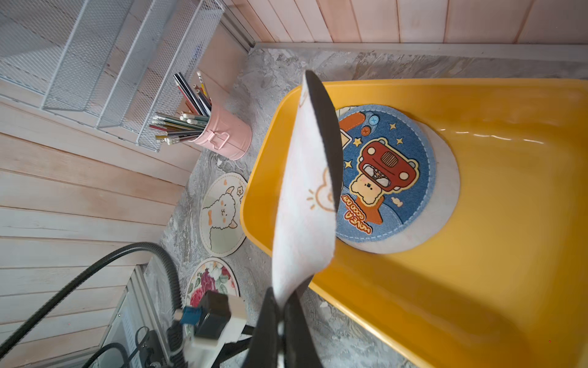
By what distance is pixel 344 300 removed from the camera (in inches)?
8.87

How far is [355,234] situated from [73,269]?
70.0 centimetres

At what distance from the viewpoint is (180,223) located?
586 millimetres

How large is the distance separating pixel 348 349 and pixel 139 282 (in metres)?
0.630

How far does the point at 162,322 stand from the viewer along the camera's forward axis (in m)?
0.522

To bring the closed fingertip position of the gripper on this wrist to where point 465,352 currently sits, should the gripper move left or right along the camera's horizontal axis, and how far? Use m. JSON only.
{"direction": "right", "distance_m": 0.173}

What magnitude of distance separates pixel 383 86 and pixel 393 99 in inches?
0.90

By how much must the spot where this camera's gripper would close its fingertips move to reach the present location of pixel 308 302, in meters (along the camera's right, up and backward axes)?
(0.037, -0.121, -0.219)

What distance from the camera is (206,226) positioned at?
0.512 metres

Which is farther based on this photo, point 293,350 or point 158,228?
point 158,228

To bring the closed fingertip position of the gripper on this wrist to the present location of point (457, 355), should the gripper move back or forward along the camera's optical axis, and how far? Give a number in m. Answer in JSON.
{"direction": "forward", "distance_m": 0.096}

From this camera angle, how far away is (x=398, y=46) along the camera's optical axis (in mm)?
335

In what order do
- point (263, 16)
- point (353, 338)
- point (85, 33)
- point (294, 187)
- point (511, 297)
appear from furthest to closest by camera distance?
point (263, 16)
point (85, 33)
point (353, 338)
point (511, 297)
point (294, 187)

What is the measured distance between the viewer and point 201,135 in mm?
395

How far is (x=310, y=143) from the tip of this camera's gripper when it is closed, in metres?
0.067

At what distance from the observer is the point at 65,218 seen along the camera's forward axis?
1.577 ft

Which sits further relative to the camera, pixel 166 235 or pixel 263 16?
pixel 166 235

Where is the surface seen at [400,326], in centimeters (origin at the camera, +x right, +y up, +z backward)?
(12.0, -13.8, -21.0)

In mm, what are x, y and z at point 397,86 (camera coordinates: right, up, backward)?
(142, 110, -255)

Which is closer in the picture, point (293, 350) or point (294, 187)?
point (293, 350)

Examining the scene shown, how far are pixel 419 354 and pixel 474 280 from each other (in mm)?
98

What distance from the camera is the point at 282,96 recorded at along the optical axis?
462 mm

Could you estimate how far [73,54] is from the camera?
374mm

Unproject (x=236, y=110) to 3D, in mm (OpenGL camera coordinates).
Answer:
(-128, 180, -558)

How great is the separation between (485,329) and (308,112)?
0.276 metres

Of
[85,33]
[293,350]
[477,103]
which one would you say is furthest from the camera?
[85,33]

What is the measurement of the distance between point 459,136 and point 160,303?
708 millimetres
